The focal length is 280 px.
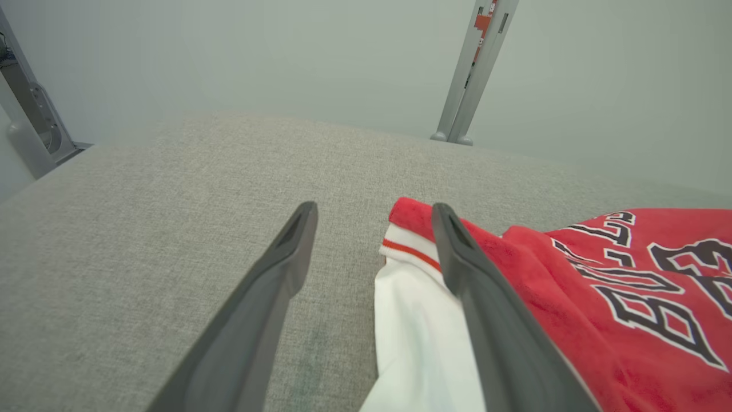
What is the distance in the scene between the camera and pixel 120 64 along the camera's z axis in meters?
0.610

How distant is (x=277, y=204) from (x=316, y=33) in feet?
1.572

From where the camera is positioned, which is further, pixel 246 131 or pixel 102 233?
pixel 246 131

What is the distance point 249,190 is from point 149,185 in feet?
0.269

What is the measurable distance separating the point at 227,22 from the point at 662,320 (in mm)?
731

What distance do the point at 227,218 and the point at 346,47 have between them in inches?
19.51

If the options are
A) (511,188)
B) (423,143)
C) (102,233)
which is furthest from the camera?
(423,143)

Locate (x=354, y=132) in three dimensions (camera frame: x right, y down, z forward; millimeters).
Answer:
(-15, -80, 339)

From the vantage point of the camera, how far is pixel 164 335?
137 mm

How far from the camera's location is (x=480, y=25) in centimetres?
53.0

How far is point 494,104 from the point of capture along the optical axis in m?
0.625

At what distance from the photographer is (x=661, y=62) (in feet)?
1.767

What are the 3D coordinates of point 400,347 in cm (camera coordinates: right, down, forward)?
(1.5, 6.9, 12.8)

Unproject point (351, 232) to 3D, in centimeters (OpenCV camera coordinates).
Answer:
(-1.1, 2.5, 20.4)

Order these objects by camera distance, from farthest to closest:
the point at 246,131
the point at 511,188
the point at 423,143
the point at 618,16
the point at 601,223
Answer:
the point at 618,16 > the point at 423,143 > the point at 246,131 > the point at 511,188 > the point at 601,223

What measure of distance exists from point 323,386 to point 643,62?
0.808 meters

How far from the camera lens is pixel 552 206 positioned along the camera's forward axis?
261 millimetres

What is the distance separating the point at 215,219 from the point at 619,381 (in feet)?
0.780

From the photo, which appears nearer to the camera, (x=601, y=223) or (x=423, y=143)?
(x=601, y=223)

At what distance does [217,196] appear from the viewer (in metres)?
0.218

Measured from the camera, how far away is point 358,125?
0.674m

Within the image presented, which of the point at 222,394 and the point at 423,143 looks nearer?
the point at 222,394

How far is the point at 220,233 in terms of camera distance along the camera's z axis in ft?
0.625
